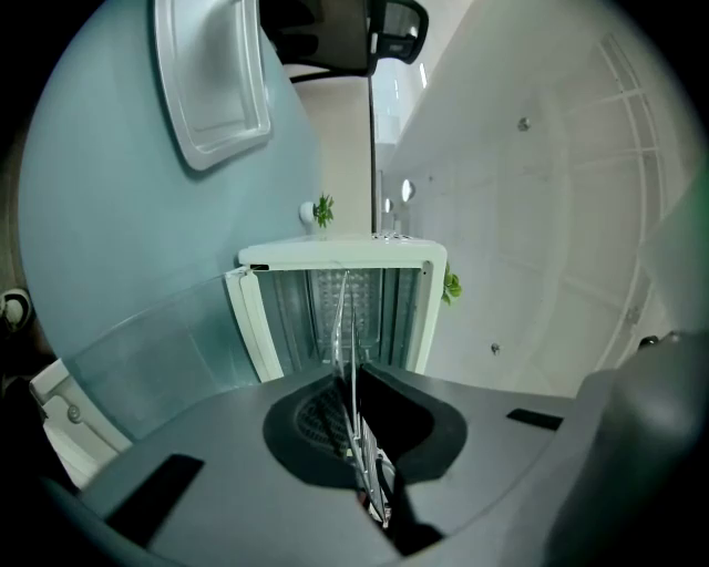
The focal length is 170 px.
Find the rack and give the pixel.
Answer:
(346, 332)

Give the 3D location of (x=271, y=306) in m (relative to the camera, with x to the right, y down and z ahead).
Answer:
(-0.155, 0.044, 0.286)

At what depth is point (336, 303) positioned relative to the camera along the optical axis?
0.485m

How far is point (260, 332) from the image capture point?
0.712 ft

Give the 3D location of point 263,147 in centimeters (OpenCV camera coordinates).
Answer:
(-16.9, -24.4, 23.3)

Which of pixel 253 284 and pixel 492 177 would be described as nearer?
pixel 253 284

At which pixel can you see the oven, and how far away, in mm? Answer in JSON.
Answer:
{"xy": [338, 261], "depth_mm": 187}

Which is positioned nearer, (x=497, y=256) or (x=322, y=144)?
(x=322, y=144)

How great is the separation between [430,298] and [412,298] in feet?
0.101

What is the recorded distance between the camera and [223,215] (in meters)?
0.170

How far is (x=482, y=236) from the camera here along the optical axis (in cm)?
284.3

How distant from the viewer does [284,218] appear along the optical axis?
1.178ft

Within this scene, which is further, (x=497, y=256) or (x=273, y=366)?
(x=497, y=256)

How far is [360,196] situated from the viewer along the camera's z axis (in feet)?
2.345

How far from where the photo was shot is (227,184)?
0.169 metres

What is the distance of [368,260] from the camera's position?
0.185m

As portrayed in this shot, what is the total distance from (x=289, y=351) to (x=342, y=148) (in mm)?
821

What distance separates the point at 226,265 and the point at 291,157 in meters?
0.355

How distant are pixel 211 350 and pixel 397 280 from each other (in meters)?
0.267
